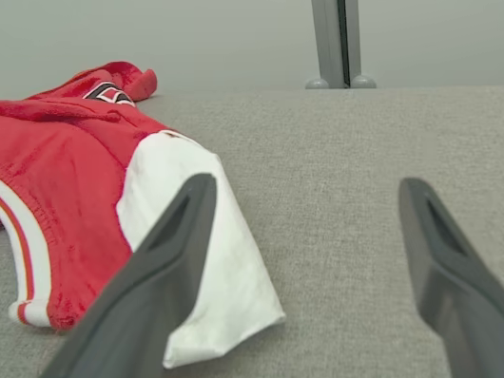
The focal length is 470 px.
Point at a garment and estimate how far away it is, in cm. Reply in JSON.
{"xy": [72, 165], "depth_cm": 28.1}
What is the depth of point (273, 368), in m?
0.188
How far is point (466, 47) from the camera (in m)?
0.656
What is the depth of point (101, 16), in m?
0.725
